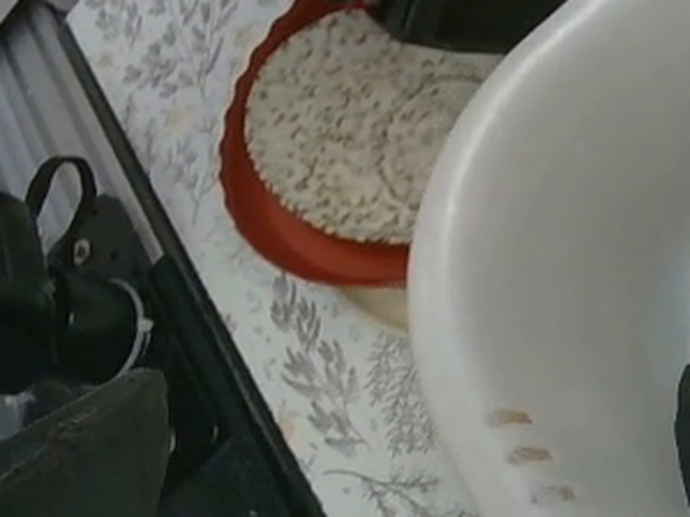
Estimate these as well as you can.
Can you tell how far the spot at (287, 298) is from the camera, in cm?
48.3 centimetres.
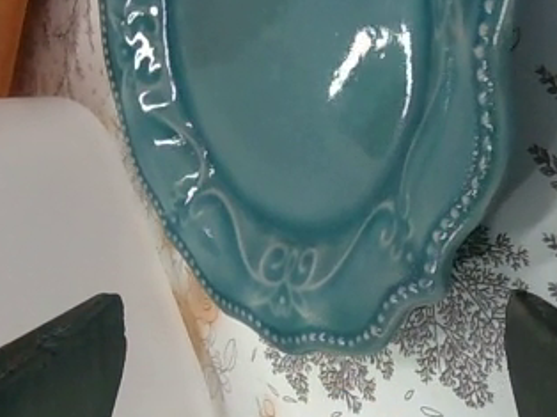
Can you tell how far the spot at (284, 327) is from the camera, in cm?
22.2 centimetres.
